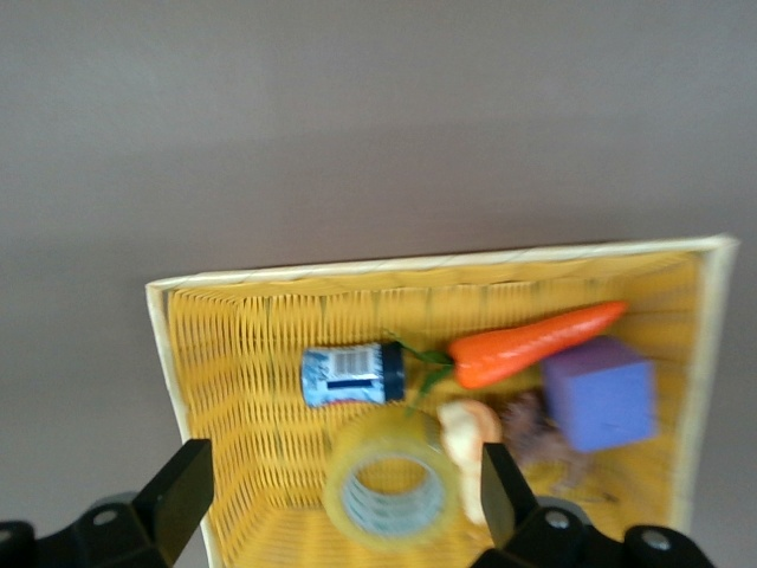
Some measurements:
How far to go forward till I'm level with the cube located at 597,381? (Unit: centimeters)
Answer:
15.8
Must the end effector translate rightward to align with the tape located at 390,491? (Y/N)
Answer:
Y
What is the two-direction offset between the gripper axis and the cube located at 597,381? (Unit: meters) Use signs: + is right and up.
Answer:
(0.167, -0.027)
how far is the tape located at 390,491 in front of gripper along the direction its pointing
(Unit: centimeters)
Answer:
24.3
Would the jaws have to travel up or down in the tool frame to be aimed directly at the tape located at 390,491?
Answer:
down
